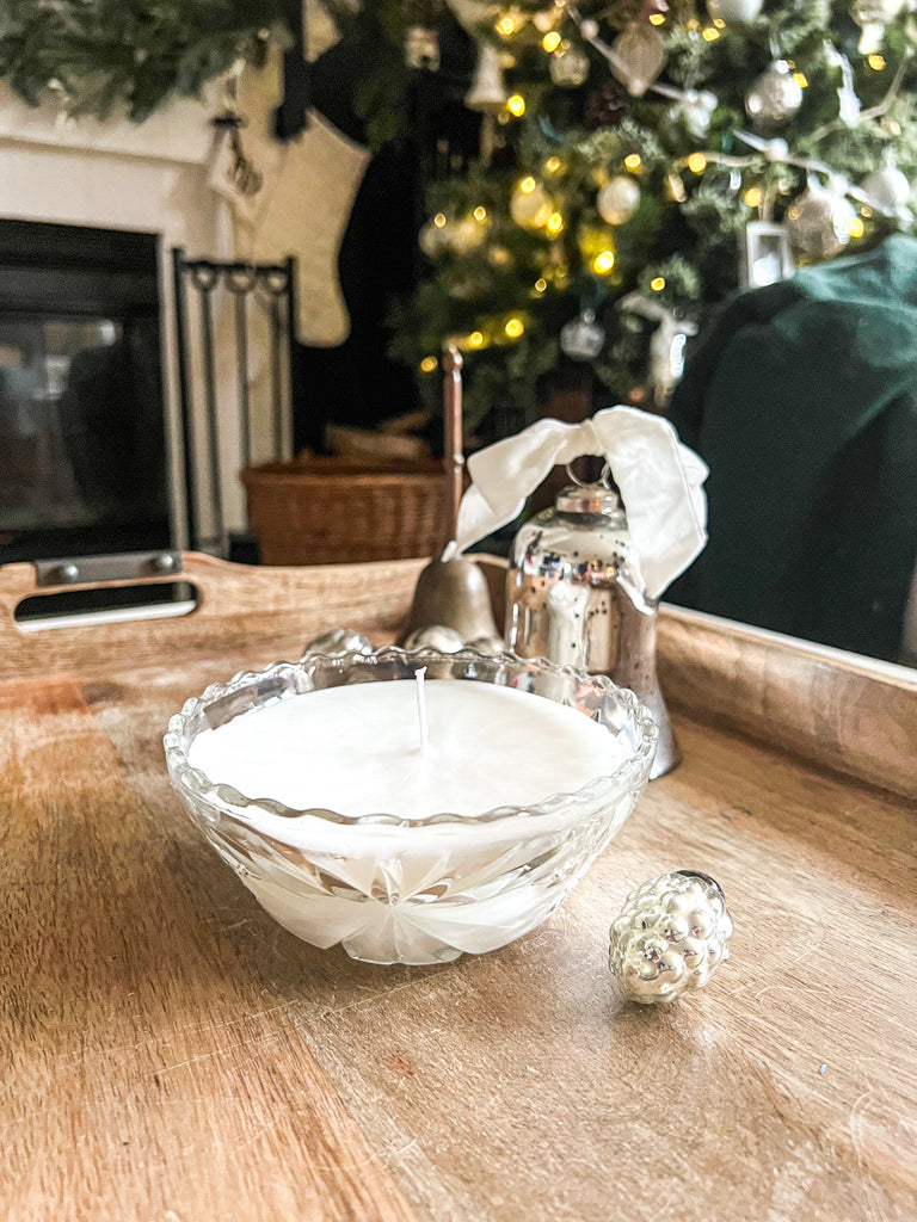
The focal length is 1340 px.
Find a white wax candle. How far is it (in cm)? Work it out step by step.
Pixel: (391, 757)
Opposite edges: (189, 753), (621, 750)
Apparent size = √((621 − 189)² + (753 − 750)²) = 432 px
True size ≈ 13.7 cm
Distance = focal length × true size ÷ apparent size = 1340 × 13.7 ÷ 432 = 42.5 cm
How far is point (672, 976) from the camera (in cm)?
38.7
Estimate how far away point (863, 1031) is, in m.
0.384
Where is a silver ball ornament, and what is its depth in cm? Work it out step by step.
Pixel: (670, 937)
Opposite edges: (628, 999), (709, 877)
Apparent size = √((709 − 628)² + (999 − 877)²) = 146 px
True size ≈ 4.3 cm
Distance = focal length × true size ÷ apparent size = 1340 × 4.3 ÷ 146 = 39.5 cm
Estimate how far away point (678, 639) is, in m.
0.640
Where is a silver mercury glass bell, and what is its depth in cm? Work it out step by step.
Pixel: (588, 600)
Opposite edges: (548, 510), (663, 773)
Apparent size = √((663 − 548)² + (773 − 510)²) = 287 px
True size ≈ 12.0 cm
Distance = focal length × true size ÷ apparent size = 1340 × 12.0 ÷ 287 = 56.0 cm
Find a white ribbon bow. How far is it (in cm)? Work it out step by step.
Pixel: (632, 468)
Opposite edges: (468, 466), (706, 500)
Apparent size = √((706 − 468)² + (500 − 466)²) = 240 px
True size ≈ 9.8 cm
Distance = focal length × true size ÷ apparent size = 1340 × 9.8 ÷ 240 = 54.7 cm
